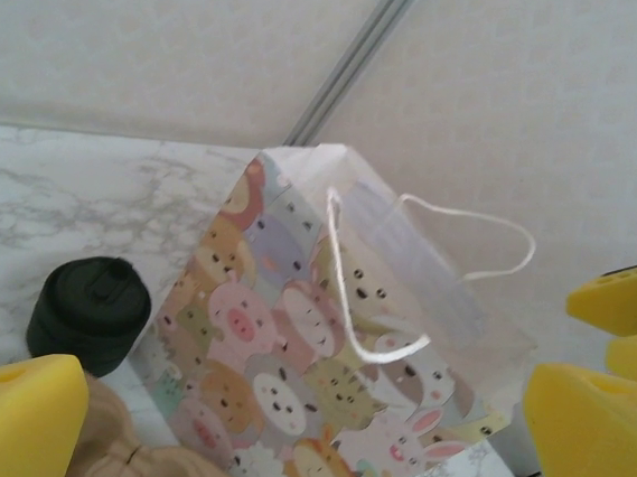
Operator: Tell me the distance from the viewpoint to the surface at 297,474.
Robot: Its depth is about 315 millimeters.
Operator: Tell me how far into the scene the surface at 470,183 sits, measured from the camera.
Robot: I'd estimate 719 millimeters.
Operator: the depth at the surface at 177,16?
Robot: Around 561 millimeters.
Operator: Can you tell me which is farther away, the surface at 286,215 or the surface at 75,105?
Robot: It's the surface at 75,105.
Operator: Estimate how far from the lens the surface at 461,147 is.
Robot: Roughly 724 millimeters.
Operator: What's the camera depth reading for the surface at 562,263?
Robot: 644 millimeters from the camera.
